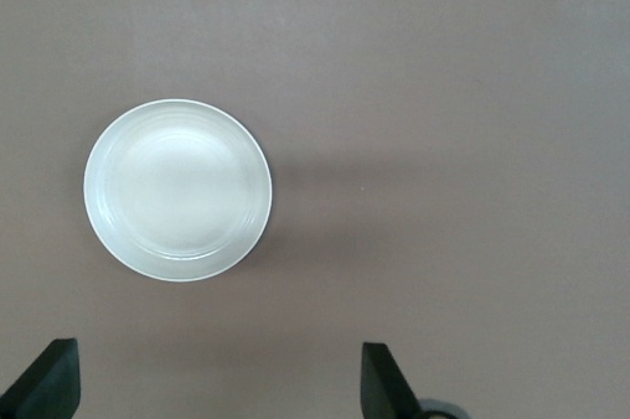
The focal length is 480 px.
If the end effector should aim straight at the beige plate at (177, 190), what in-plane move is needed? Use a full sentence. Lining up the fingers on the beige plate means moving them 7.2 centimetres left and 0.4 centimetres up.
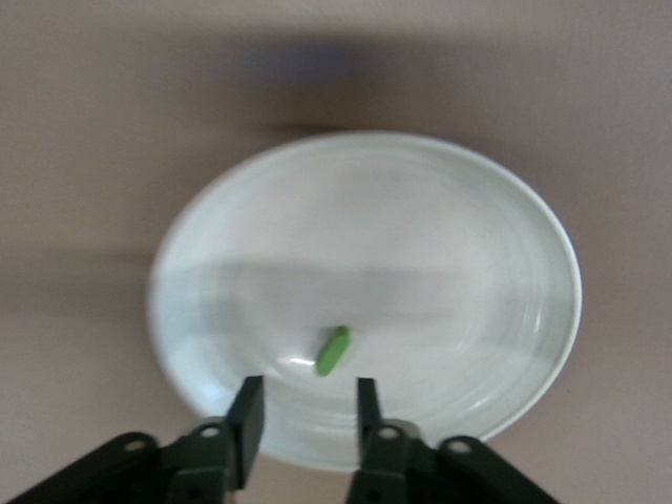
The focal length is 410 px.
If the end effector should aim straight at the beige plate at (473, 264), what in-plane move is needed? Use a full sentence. Lining up the fingers on the beige plate means moving them 7.5 centimetres right and 5.1 centimetres up.
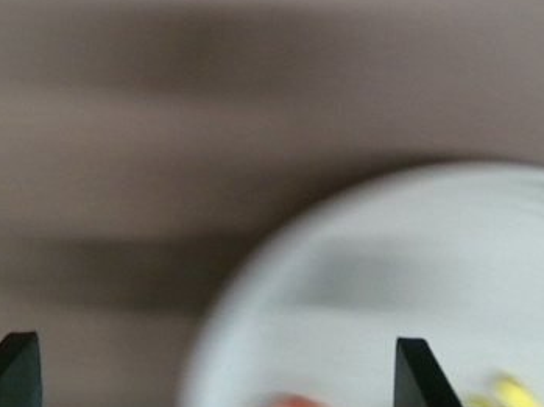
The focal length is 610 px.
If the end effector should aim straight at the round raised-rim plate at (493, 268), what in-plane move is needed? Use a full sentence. Lining up the fingers on the round raised-rim plate at (493, 268) means moving them 9.8 centimetres right and 0.0 centimetres up.
